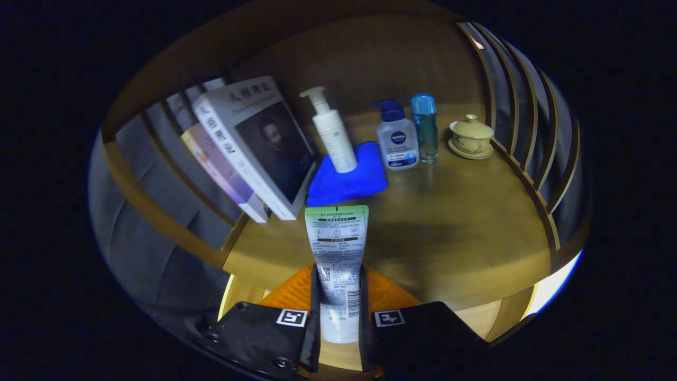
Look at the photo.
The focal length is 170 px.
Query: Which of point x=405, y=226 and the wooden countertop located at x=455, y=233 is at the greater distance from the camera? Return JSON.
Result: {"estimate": "point x=405, y=226"}
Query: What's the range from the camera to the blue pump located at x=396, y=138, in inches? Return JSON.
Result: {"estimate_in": 9.0}
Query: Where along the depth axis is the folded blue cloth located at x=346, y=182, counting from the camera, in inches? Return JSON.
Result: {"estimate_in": 10.4}
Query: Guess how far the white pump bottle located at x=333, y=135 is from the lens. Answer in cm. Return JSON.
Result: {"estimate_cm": 25.0}
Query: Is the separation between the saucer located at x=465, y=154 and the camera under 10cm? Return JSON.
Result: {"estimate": false}
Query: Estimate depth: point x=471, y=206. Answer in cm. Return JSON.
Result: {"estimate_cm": 18.7}
